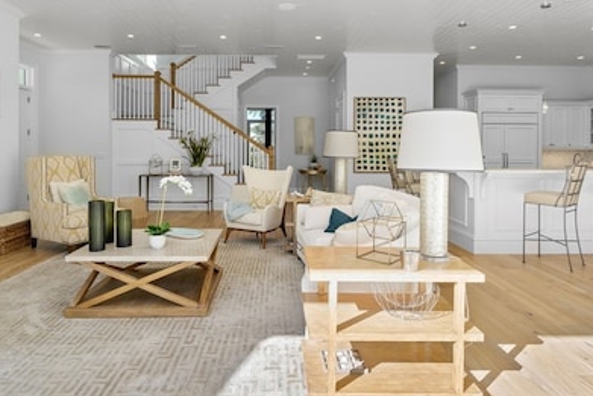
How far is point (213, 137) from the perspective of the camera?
34.1 ft

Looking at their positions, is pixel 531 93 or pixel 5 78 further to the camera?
pixel 531 93

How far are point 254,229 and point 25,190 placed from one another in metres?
4.24

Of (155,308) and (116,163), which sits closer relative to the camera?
(155,308)

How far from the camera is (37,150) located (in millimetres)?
8826

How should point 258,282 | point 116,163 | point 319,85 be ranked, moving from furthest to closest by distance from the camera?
point 319,85, point 116,163, point 258,282

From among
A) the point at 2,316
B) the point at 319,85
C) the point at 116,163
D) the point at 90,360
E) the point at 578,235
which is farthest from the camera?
the point at 319,85

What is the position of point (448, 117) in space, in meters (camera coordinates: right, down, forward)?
(0.77, -0.41, 2.54)

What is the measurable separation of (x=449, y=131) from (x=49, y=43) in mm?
7893

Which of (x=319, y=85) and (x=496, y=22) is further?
(x=319, y=85)

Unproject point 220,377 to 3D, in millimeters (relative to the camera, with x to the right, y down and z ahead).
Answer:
(-419, 977, 2900)

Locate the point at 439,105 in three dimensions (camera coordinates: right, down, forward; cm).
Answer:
(353, -231, 1244)

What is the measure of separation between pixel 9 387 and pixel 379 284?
2.29 metres

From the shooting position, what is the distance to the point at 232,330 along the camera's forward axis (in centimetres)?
361

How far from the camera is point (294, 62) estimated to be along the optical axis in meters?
10.6

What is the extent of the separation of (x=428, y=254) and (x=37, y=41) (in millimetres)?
7932

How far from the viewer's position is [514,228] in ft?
20.6

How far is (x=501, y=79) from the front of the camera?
1063 centimetres

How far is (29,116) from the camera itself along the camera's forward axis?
8.45 m

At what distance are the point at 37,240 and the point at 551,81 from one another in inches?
399

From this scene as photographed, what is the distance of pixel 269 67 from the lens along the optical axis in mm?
10948

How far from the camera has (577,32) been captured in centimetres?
751

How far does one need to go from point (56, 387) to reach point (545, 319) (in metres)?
3.33
